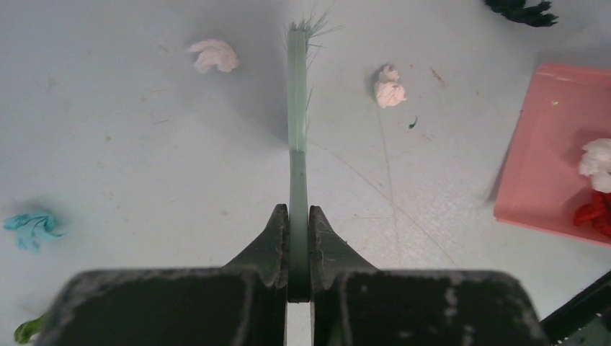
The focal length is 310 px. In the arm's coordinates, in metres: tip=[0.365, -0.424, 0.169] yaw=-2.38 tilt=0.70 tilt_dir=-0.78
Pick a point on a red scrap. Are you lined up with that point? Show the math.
Red scrap: pixel (594, 212)
Going straight down, the gripper lands at: (309, 164)
Error right in the picture ≈ 0.253 m
Error up in the picture ≈ -0.040 m
Picture right, in the arm's axes = (cos(yaw), sin(yaw)) = (cos(-2.38), sin(-2.38)) = (-0.724, -0.690)
Picture up, in the arm's axes = (-sin(yaw), cos(yaw)) = (0.690, -0.724)
Move = error right × picture right + error up × picture up = 0.253 × (-0.724, -0.690) + (-0.040) × (0.690, -0.724) = (-0.211, -0.146) m
Target = tip + move = (0.365, -0.424) + (-0.211, -0.146) = (0.154, -0.570) m
Length of the move = √((-0.211)² + (-0.146)²) = 0.257 m
Lined up (within 0.02 m)? 0.257 ≥ 0.02, so no
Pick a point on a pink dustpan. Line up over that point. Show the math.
Pink dustpan: pixel (565, 118)
Going straight down, the gripper lands at: (309, 164)
Error right in the picture ≈ 0.232 m
Error up in the picture ≈ 0.042 m
Picture right, in the arm's axes = (cos(yaw), sin(yaw)) = (cos(-2.38), sin(-2.38)) = (-0.724, -0.690)
Picture up, in the arm's axes = (-sin(yaw), cos(yaw)) = (0.690, -0.724)
Move = error right × picture right + error up × picture up = 0.232 × (-0.724, -0.690) + 0.042 × (0.690, -0.724) = (-0.139, -0.190) m
Target = tip + move = (0.365, -0.424) + (-0.139, -0.190) = (0.226, -0.614) m
Length of the move = √((-0.139)² + (-0.190)²) = 0.235 m
Already lined up (within 0.02 m)? 0.235 ≥ 0.02, so no
